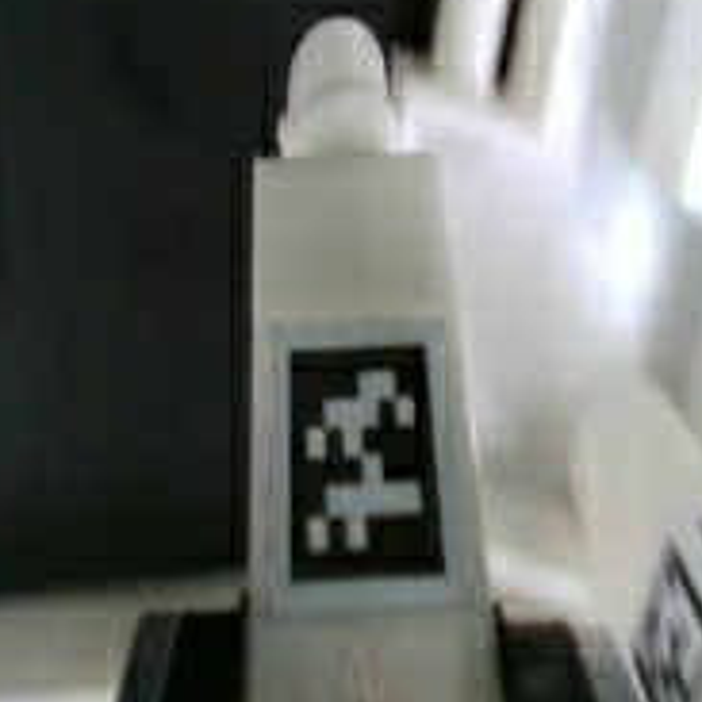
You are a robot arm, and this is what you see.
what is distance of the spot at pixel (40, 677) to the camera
17.9 cm
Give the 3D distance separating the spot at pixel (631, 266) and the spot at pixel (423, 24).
7.4 cm
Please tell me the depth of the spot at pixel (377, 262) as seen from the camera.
8.5 cm
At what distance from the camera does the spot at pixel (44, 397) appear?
18.3 cm
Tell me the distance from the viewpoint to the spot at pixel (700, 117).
16.3 cm
